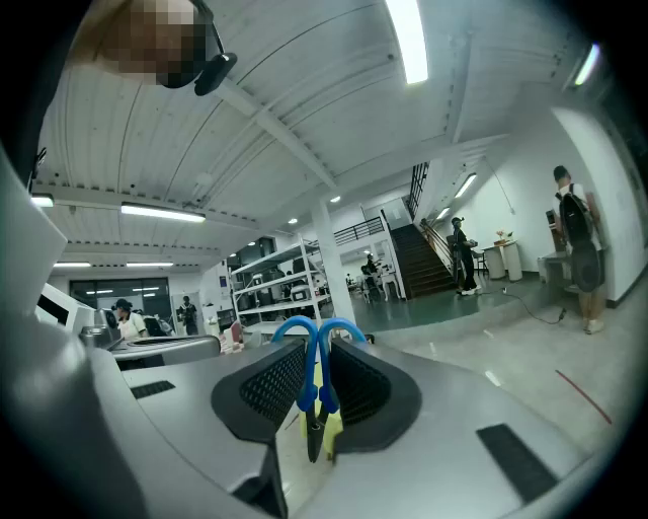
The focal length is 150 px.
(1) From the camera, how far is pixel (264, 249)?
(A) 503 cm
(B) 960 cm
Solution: A
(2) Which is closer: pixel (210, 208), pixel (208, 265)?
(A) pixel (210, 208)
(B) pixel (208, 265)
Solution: A
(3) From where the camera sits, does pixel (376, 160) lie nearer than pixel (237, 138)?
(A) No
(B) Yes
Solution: A
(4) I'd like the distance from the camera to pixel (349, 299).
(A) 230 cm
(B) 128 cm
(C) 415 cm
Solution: A
